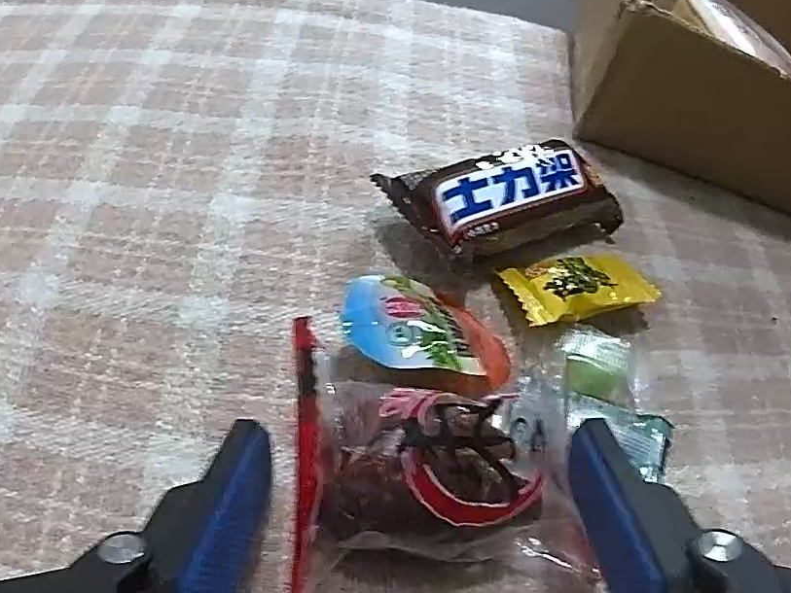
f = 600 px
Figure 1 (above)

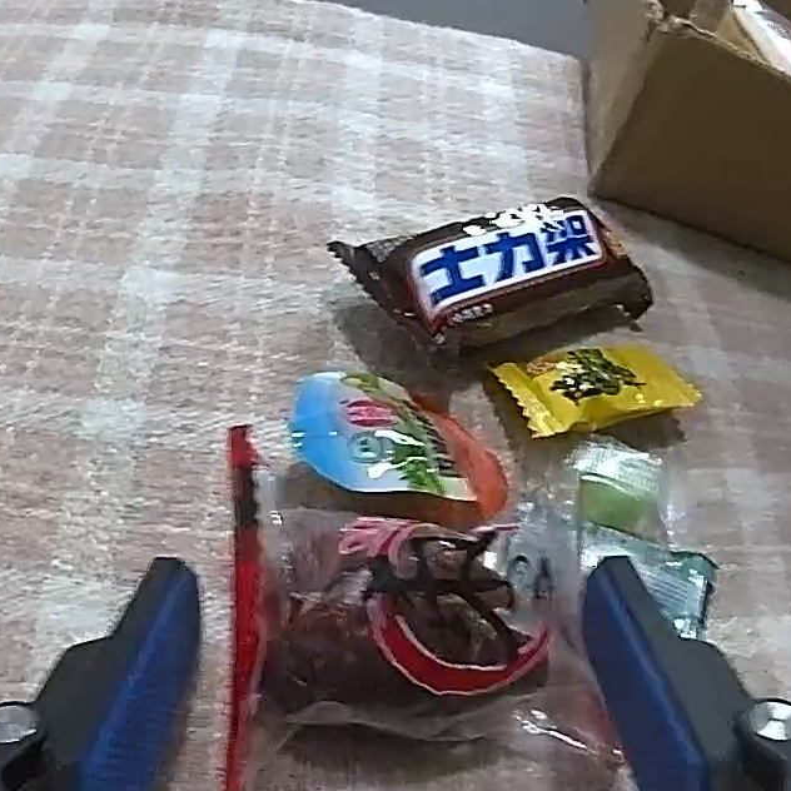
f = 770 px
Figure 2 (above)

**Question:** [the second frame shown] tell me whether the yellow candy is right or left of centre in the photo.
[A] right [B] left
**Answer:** A

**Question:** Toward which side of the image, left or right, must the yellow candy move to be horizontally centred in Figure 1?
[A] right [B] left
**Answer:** B

